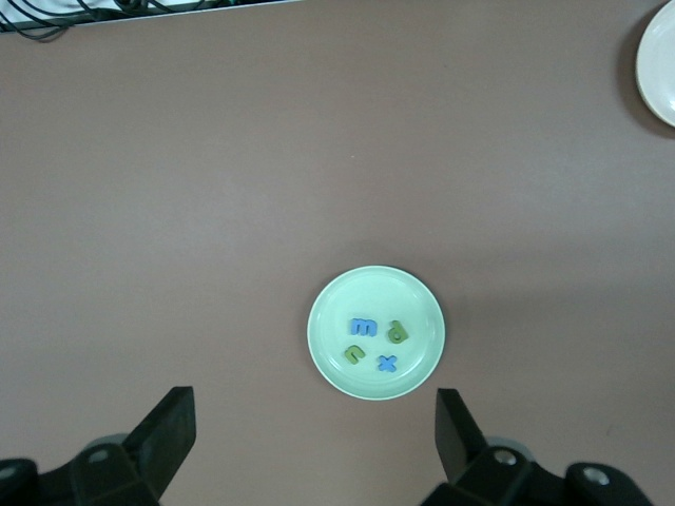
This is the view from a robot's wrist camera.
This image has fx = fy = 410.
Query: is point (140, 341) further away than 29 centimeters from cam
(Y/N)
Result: Y.
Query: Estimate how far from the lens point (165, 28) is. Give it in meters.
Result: Approx. 0.608 meters.
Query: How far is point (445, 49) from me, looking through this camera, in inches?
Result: Approx. 23.5 inches.
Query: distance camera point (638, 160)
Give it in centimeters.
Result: Approx. 59.6 centimeters.
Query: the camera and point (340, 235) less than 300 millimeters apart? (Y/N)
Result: N.
